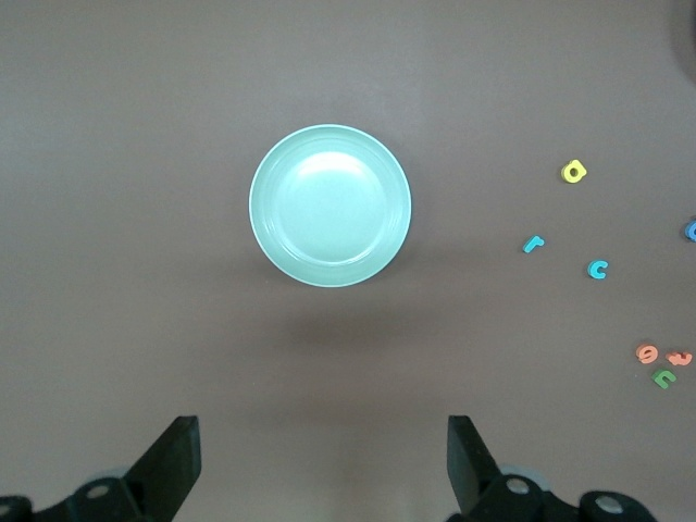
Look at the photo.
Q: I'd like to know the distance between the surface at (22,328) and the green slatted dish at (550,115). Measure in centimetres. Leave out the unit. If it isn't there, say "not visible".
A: not visible
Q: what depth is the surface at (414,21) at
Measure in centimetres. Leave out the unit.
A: 49.6
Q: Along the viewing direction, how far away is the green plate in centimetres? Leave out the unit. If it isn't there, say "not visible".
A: 53.3
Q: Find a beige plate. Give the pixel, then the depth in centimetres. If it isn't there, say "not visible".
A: not visible
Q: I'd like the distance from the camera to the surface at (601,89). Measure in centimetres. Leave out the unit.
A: 51.1
